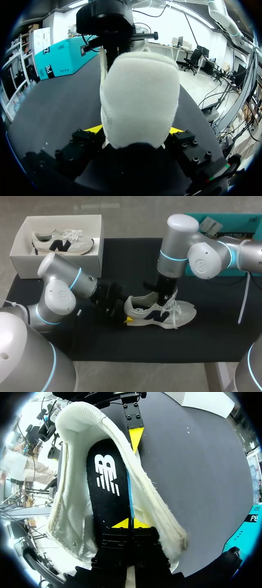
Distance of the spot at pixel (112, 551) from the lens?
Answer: Along the camera's viewing axis, the spot at pixel (112, 551) is 5.8 cm out.
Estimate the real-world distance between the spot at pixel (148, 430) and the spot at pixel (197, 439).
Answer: distance from the spot at pixel (148, 430) to the spot at pixel (197, 439) is roughly 10.8 cm
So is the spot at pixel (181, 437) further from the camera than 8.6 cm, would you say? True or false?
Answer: true
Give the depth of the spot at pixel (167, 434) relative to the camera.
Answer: From the viewpoint of this photo, the spot at pixel (167, 434) is 13.4 cm away.
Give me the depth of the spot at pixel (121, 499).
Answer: The scene depth at the spot at pixel (121, 499) is 13.5 cm.
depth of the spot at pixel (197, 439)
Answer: The depth of the spot at pixel (197, 439) is 12.2 cm.
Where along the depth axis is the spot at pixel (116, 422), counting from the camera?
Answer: The z-distance from the camera to the spot at pixel (116, 422) is 15.7 cm.
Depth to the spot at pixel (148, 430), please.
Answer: The depth of the spot at pixel (148, 430) is 14.2 cm.
